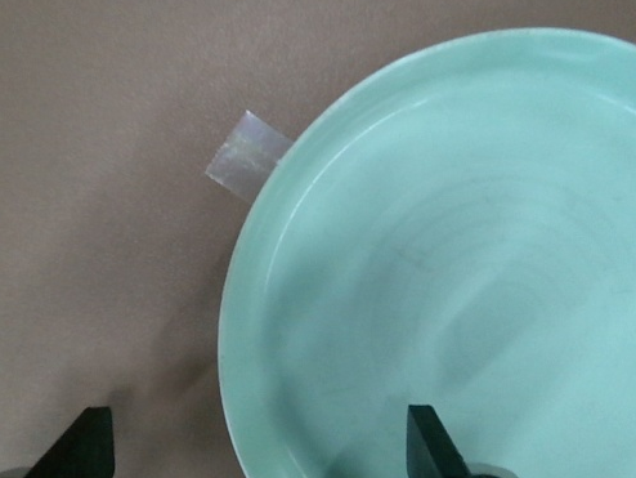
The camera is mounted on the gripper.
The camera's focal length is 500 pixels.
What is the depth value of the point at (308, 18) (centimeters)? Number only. 15.5
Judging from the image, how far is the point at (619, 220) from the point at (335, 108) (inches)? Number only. 4.1
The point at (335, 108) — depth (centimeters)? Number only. 15.2
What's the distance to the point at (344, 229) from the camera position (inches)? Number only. 6.4
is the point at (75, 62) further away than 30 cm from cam no
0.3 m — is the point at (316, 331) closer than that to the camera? yes
